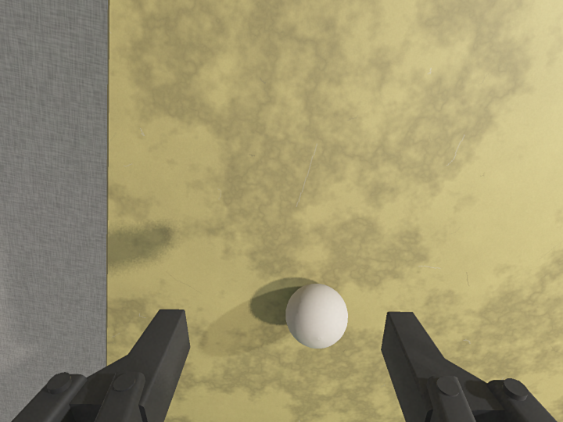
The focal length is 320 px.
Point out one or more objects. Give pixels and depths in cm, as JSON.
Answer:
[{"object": "ball", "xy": [317, 316], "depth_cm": 20.3}]

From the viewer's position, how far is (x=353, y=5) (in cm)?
16.9

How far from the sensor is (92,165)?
1.185m

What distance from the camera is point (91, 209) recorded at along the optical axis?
1257 millimetres

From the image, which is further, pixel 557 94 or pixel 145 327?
pixel 145 327

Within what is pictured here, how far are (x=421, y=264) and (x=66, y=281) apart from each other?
1579 millimetres

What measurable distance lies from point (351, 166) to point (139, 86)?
0.134 meters

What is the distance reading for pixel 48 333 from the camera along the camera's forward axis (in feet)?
4.966

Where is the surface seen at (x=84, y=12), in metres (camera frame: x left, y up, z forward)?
(0.605, 0.610, 0.992)

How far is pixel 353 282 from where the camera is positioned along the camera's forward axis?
0.238 meters

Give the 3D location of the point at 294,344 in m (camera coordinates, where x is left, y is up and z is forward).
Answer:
(-0.011, -0.109, 0.263)

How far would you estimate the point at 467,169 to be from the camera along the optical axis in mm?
203

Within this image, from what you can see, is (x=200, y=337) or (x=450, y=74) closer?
(x=450, y=74)

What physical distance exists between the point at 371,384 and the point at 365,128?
0.221 meters

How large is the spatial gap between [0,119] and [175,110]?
1.333 meters

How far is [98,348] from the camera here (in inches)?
61.03

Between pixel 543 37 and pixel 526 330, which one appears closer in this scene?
pixel 543 37

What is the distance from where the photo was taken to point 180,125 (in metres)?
0.194
